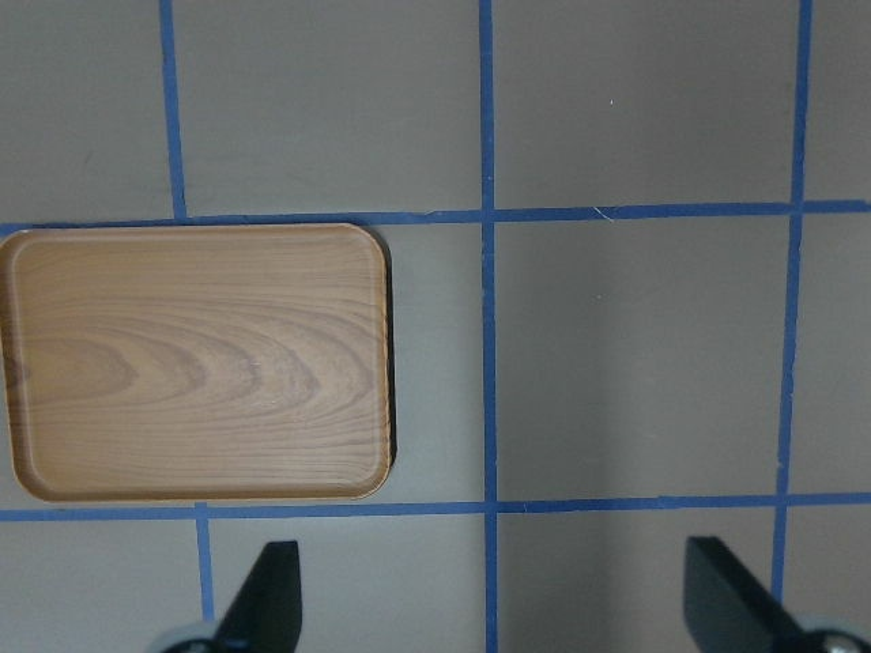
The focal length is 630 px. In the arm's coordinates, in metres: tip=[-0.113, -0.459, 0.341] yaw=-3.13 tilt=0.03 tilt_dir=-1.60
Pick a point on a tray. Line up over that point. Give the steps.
Tray: pixel (185, 361)
Where the gripper would land: (457, 365)
Offset right in the picture ≈ -0.221 m
Offset up in the picture ≈ 0.010 m
Picture right, in the arm's axes = (cos(yaw), sin(yaw)) = (cos(-3.13), sin(-3.13)) = (-1.000, -0.012)
Picture up, in the arm's axes = (-sin(yaw), cos(yaw)) = (0.012, -1.000)
Move = offset right × picture right + offset up × picture up = -0.221 × (-1.000, -0.012) + 0.010 × (0.012, -1.000) = (0.221, -0.007) m
Target = tip + move = (-0.113, -0.459) + (0.221, -0.007) = (0.108, -0.466) m
Distance to move = √(0.221² + (-0.007)²) = 0.221 m
Lined up before the move (within 0.02 m)? 0.221 ≥ 0.02, so no
